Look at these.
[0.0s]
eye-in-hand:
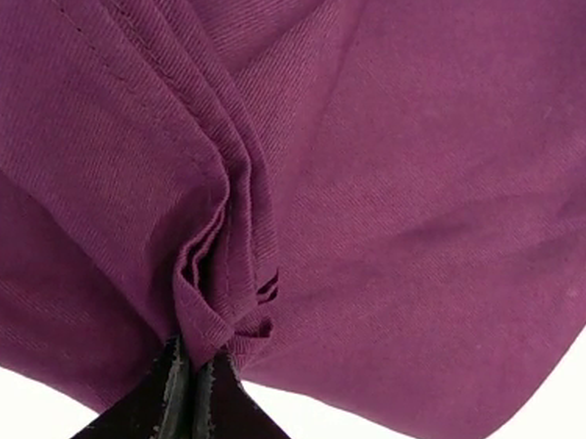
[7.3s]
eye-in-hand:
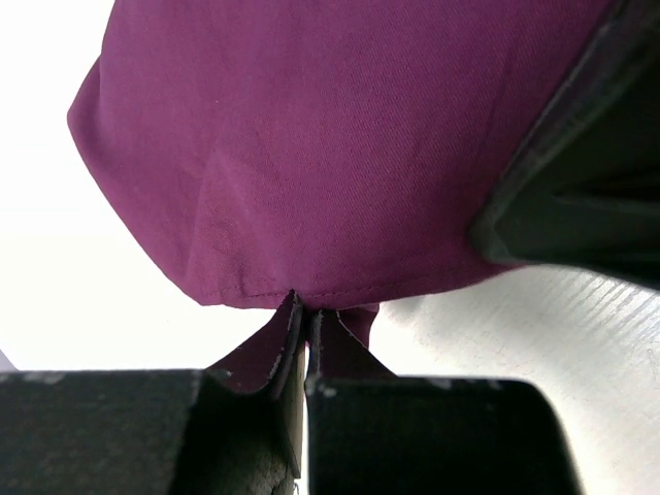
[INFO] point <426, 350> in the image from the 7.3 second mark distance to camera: 0.216 meters.
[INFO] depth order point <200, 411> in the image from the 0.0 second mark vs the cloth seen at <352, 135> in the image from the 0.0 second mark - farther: The cloth seen at <352, 135> in the image from the 0.0 second mark.
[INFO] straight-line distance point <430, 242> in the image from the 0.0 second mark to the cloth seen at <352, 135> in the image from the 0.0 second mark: 0.042 meters.
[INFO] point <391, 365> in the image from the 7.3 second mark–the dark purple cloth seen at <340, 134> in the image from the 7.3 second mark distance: 0.146 meters.
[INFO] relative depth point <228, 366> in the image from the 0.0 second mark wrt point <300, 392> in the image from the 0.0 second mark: -0.067 meters.
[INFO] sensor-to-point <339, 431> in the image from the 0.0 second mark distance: 0.254 meters.
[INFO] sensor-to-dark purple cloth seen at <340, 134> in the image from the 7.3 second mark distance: 0.126 meters.
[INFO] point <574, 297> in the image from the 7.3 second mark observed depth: 0.177 meters.
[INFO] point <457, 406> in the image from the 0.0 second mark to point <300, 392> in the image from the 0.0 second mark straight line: 0.055 meters.
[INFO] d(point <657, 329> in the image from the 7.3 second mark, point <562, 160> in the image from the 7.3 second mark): 0.135 meters.
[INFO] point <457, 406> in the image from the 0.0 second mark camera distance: 0.203 meters.
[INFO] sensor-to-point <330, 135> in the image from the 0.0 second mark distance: 0.164 meters.
